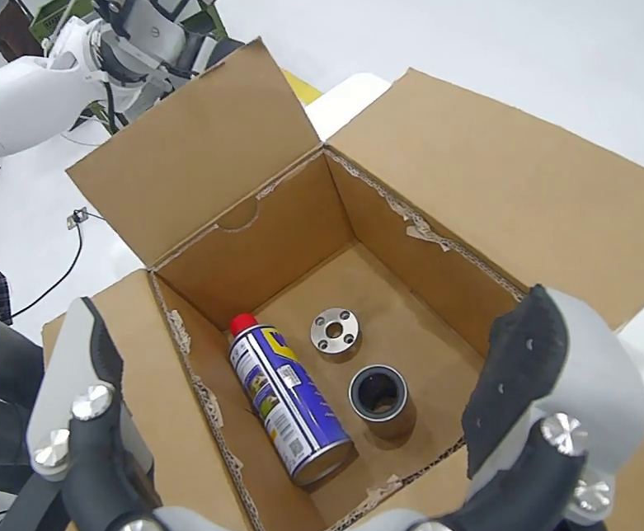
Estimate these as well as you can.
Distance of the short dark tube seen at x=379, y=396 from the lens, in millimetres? Approx. 370 millimetres
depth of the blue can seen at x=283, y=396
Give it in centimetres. Approx. 36.7 centimetres
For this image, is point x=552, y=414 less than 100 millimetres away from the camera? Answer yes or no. Yes
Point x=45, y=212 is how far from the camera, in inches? Approx. 80.0 inches
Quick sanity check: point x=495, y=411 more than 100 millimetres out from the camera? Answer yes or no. No
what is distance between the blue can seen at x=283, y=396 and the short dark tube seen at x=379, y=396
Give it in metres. Approx. 0.091 metres
